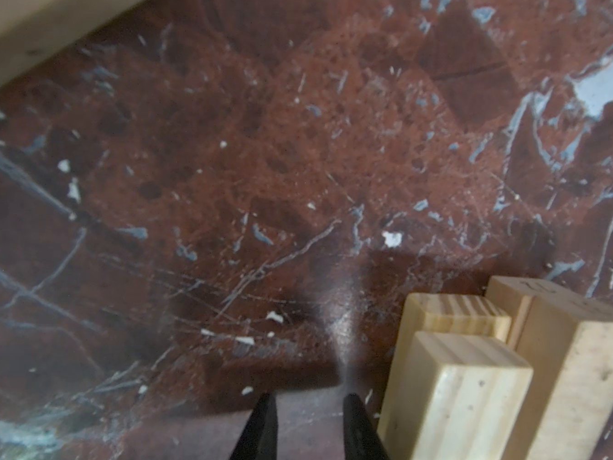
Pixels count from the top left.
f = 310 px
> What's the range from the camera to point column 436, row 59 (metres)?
approximately 0.083 m
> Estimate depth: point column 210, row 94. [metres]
approximately 0.077 m
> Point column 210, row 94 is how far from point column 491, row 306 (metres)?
approximately 0.101 m
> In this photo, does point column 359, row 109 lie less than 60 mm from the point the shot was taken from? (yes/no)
no
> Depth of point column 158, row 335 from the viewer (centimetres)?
approximately 9.0 cm
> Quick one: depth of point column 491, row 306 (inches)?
approximately 3.8 in
